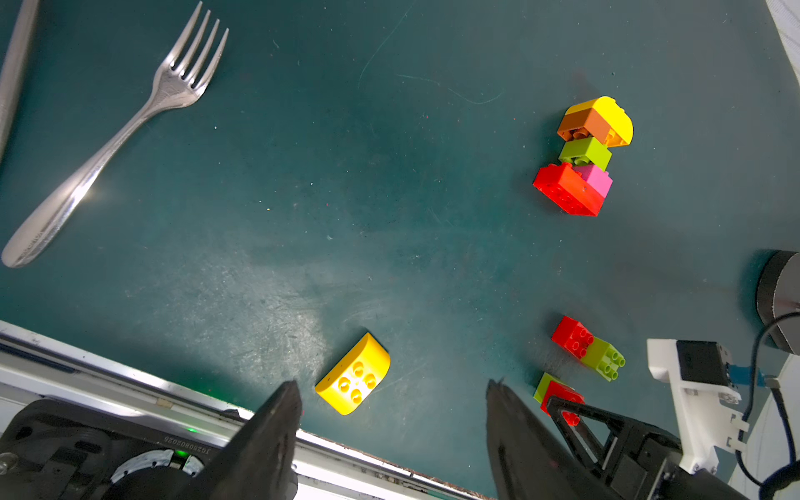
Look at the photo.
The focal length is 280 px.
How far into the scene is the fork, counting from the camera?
187mm
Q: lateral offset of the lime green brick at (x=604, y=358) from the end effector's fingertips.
Right by 223mm
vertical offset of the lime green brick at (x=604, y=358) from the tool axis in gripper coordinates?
Down by 151mm
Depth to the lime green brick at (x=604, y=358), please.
299mm
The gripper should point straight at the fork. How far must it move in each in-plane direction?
Left by 145mm, then up by 89mm
